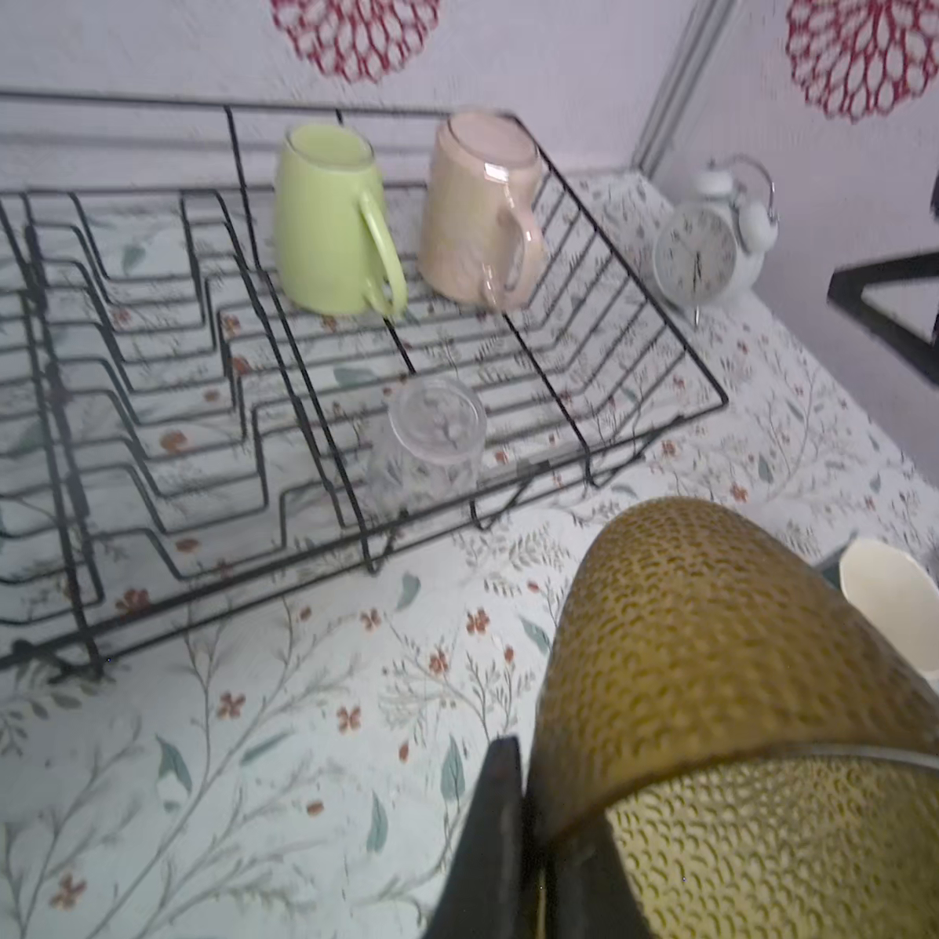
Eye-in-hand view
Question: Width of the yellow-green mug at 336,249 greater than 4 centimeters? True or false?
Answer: true

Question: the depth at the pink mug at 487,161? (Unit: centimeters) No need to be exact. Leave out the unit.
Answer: 39

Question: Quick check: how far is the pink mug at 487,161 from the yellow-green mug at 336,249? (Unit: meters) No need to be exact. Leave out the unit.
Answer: 0.13

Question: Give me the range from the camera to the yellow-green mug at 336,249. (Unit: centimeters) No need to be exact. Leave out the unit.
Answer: 38

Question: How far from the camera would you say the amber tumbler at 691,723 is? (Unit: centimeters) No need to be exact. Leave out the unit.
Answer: 6

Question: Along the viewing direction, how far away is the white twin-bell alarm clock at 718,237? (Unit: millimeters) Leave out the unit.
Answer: 553

